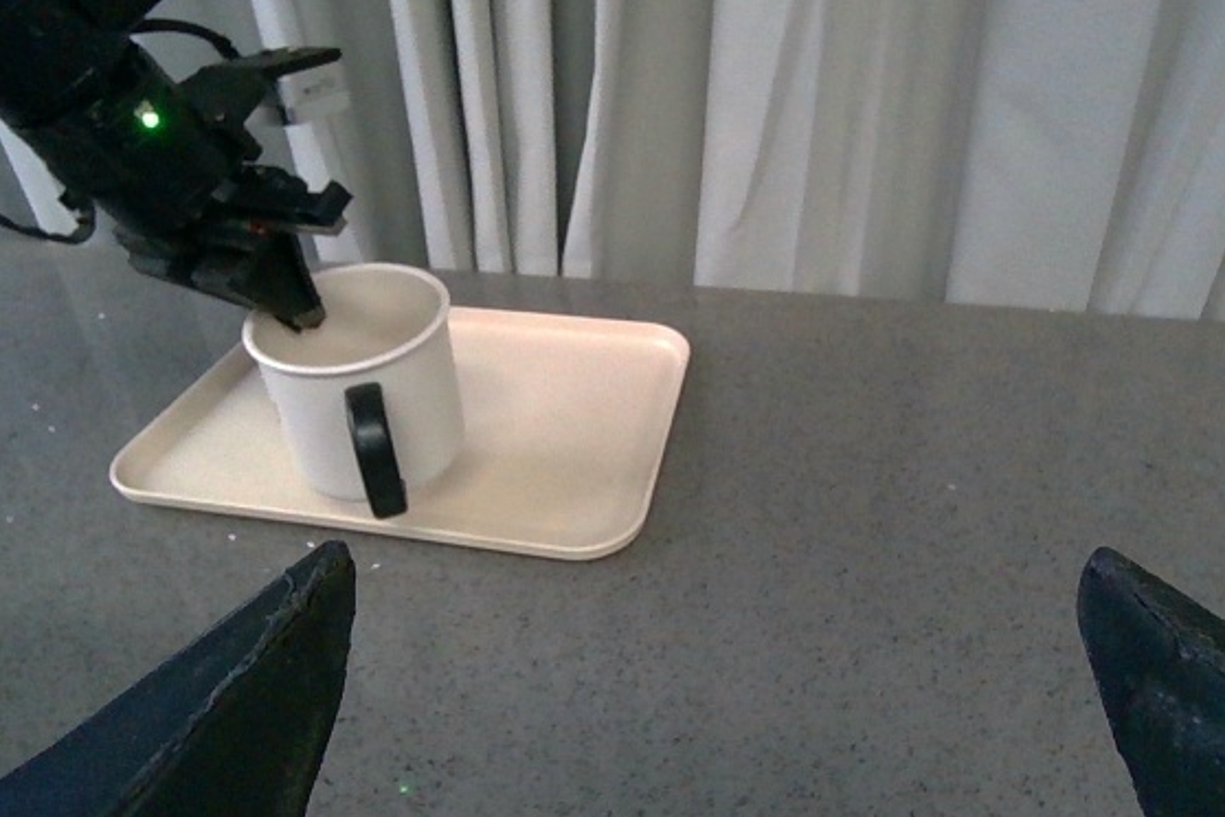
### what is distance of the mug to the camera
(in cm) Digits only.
40.1

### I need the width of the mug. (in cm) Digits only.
9.4

